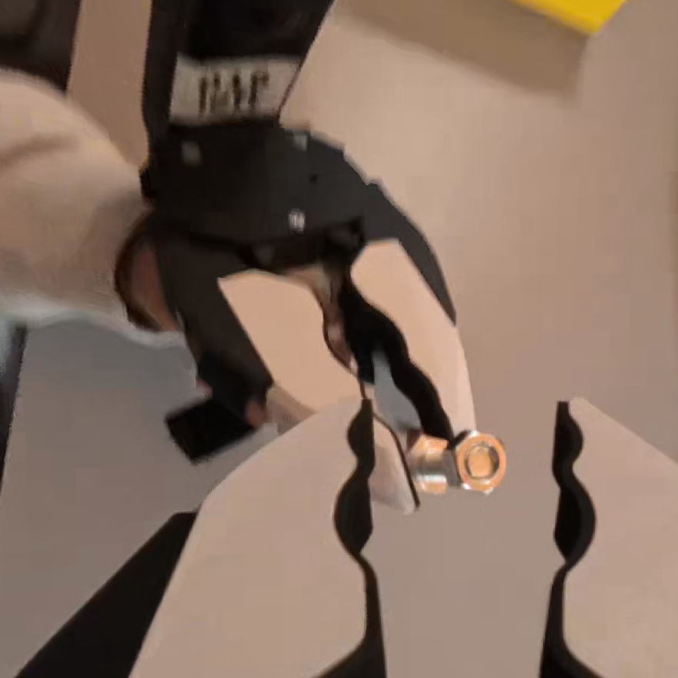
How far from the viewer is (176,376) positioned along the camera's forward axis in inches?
14.24

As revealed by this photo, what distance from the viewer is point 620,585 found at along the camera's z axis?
0.072 m

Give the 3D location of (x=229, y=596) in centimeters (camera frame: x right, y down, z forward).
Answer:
(-1.4, 3.4, 7.9)

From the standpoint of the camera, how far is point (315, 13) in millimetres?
207

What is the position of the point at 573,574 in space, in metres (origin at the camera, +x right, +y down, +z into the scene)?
(0.031, 0.032, 0.075)

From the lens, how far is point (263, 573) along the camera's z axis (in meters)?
0.083

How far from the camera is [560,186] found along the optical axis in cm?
48.3

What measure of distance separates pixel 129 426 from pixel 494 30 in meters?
0.399

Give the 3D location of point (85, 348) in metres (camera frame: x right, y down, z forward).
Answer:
(-0.125, 0.011, 0.354)

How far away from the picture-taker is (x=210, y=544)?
0.089m

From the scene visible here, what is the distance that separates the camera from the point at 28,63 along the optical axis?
39.8 centimetres

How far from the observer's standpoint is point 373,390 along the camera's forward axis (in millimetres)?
260

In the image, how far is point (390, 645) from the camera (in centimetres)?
33.6
